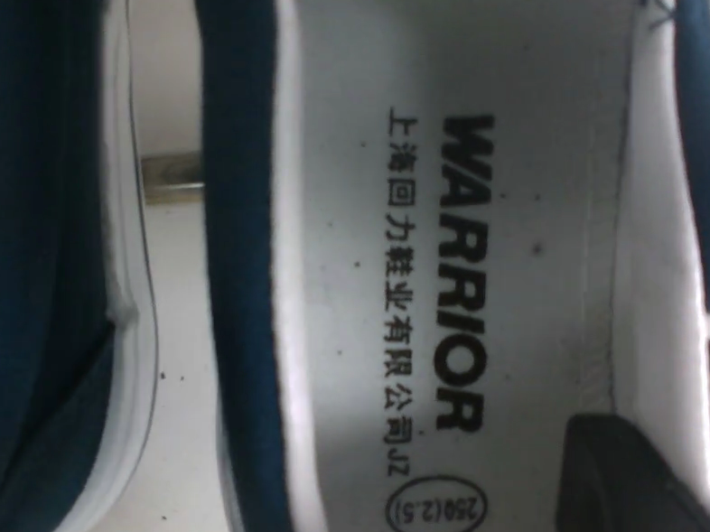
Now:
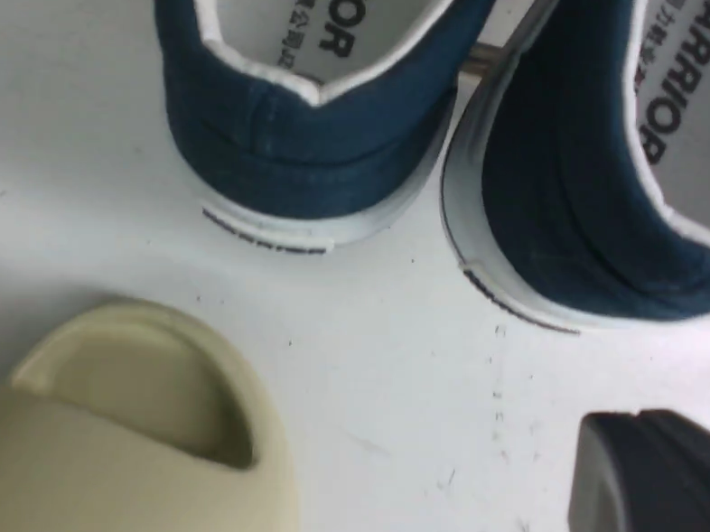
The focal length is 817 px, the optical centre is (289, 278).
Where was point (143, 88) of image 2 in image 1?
out of view
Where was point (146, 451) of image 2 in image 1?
out of view
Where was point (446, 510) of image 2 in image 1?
out of view
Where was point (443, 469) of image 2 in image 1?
out of view
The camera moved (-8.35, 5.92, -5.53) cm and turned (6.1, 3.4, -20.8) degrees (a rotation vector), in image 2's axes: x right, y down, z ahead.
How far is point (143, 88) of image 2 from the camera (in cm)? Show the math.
Same point in image 1: out of view, so can't triangulate
Estimated depth ≈ 30.1 cm
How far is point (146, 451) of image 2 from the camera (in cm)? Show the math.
Same point in image 1: out of view, so can't triangulate
Estimated depth ≈ 23.2 cm
